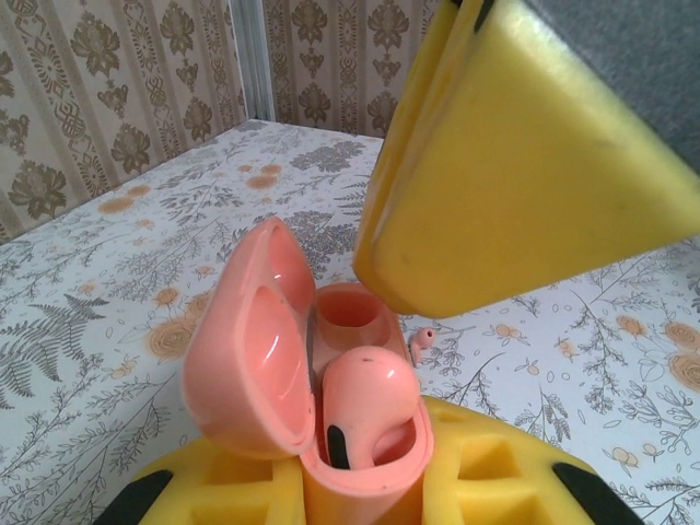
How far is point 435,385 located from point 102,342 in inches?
10.42

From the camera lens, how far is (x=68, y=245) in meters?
0.45

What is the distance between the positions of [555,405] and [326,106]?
654mm

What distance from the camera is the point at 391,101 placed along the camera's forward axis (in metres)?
0.72

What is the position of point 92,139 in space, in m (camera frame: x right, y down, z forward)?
(-0.347, -0.164, 0.560)

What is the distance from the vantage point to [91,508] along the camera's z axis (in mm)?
240

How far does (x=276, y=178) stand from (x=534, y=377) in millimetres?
413

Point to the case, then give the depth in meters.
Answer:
[246, 345], 0.061 meters

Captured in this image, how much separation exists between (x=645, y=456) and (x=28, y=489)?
0.37 m

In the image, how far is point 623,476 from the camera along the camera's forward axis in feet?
0.82

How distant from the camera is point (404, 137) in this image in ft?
0.27

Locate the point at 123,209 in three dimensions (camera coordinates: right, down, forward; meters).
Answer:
(-0.282, -0.066, 0.518)

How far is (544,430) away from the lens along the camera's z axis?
27.5 cm

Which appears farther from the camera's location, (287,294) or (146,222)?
(146,222)

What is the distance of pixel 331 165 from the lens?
613 mm

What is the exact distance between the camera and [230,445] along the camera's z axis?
63 millimetres

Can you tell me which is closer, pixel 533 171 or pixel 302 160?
pixel 533 171
